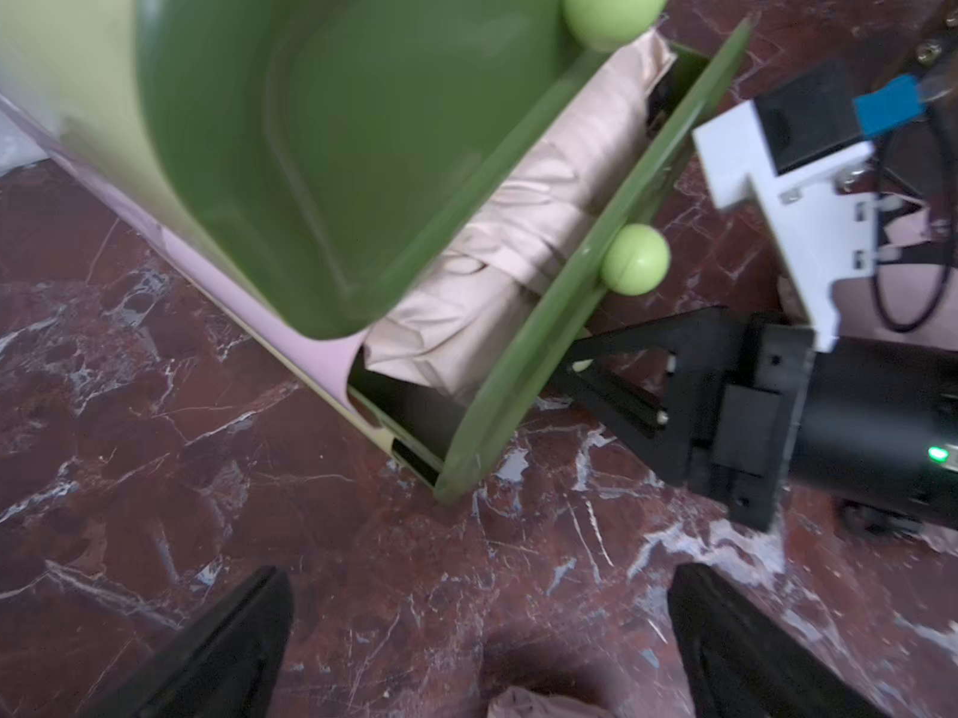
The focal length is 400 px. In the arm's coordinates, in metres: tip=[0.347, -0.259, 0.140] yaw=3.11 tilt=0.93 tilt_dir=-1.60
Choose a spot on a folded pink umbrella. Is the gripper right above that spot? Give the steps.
Folded pink umbrella: pixel (528, 230)
Going straight down, the gripper lands at: (482, 577)
Offset right in the picture ~ 0.016 m
Offset up in the picture ~ 0.094 m
Picture right, in the arm's axes = (cos(yaw), sin(yaw)) = (cos(3.11), sin(3.11)) = (-1.000, 0.032)
Picture up, in the arm's axes = (-sin(yaw), cos(yaw)) = (-0.032, -1.000)
Move = offset right * picture right + offset up * picture up = 0.016 * (-1.000, 0.032) + 0.094 * (-0.032, -1.000) = (-0.019, -0.093) m
Target = tip + move = (0.347, -0.259) + (-0.019, -0.093) = (0.328, -0.352) m
Length of the move = sqrt((-0.019)**2 + (-0.093)**2) = 0.095 m
Lined up (within 0.02 m)? 0.095 >= 0.02, so no
